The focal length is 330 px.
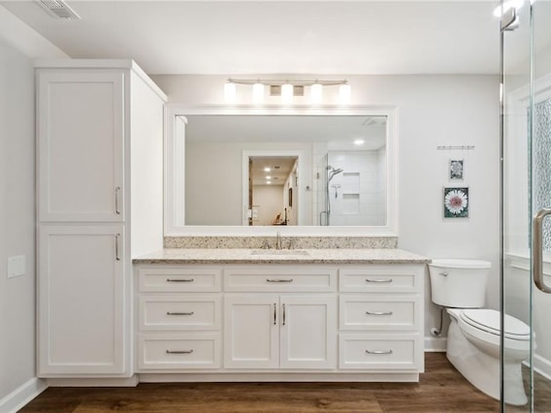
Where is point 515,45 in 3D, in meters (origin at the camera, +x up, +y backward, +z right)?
(0.63, -1.25, 0.94)

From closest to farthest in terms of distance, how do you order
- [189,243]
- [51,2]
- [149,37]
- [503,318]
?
[503,318] < [51,2] < [149,37] < [189,243]

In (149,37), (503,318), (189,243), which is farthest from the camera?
(189,243)

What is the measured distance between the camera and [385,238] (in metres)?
2.72

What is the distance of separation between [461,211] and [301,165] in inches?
55.3

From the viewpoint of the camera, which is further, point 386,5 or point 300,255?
point 300,255

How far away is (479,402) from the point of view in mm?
2010

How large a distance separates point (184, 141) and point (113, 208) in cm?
94

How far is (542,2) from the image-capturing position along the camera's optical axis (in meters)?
1.17

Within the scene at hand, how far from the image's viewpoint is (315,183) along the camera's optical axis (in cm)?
278

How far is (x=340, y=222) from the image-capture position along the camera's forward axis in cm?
277

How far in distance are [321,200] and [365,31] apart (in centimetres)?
129

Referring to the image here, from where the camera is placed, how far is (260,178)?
110 inches

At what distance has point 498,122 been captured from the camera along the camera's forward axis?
8.89ft

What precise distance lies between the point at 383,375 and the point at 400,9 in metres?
2.32

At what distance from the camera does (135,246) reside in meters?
2.20

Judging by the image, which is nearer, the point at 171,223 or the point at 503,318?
the point at 503,318

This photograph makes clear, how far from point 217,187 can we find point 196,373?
1427 mm

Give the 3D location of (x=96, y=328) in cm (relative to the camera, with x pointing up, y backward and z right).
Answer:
(-78, -210, -114)

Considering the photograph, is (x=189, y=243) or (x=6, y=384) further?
(x=189, y=243)

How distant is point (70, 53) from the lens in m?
2.43

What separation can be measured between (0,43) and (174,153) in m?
1.23

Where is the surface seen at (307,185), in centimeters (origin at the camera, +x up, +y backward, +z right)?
(18, -277, 27)
